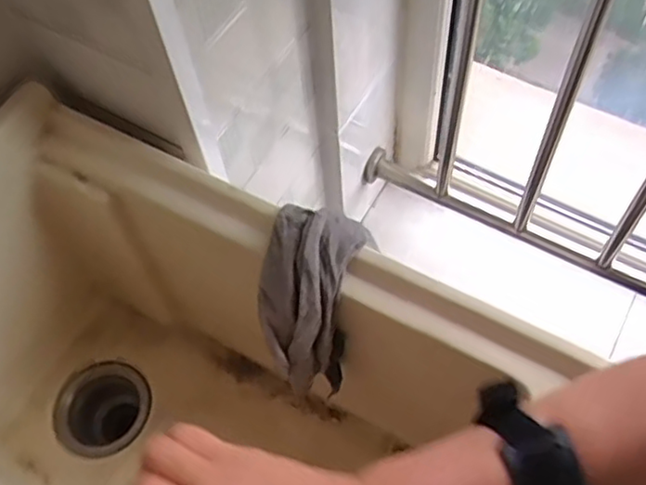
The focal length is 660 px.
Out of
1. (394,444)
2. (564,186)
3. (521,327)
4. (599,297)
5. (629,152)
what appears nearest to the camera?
(521,327)

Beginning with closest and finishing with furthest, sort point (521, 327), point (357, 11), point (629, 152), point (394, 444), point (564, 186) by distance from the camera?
point (521, 327) → point (394, 444) → point (357, 11) → point (629, 152) → point (564, 186)

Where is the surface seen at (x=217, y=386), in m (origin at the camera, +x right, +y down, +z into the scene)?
(-0.128, 0.175, 0.806)

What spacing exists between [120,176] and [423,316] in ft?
1.033

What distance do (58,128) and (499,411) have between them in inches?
20.00

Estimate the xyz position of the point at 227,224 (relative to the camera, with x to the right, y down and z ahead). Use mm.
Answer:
(-85, -16, 590)

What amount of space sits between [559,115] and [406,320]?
1.211 ft

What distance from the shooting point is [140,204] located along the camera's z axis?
629 mm

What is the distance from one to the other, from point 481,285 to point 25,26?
0.793 m

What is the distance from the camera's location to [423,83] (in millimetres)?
1005

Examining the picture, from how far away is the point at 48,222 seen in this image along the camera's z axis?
705mm

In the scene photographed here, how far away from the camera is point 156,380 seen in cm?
80.5

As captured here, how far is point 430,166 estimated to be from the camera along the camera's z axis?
3.751 ft

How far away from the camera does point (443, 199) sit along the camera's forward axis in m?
1.031

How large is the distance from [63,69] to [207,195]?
20.2 cm

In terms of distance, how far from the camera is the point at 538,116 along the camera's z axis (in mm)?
1237

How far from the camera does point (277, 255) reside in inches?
21.85

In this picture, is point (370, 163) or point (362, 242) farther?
point (370, 163)

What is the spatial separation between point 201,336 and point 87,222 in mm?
219

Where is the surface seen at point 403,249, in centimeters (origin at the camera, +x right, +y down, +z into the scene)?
(14.7, 1.3, 119.7)

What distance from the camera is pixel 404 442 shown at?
2.431 ft

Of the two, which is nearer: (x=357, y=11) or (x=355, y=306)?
(x=355, y=306)
